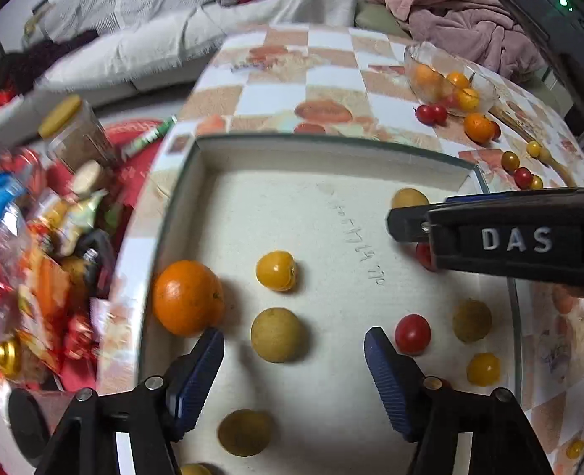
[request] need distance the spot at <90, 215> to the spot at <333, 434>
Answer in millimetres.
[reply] Around 399 mm.
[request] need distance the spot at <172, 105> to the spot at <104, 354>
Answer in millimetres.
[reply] Around 1275 mm.
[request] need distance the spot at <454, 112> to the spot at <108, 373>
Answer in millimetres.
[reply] Around 402 mm.
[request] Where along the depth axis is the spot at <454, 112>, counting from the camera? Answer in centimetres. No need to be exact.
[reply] Around 23 cm.
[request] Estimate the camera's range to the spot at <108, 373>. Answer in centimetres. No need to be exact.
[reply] Around 12 cm.
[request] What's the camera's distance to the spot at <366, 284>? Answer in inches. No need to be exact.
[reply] Around 6 in.
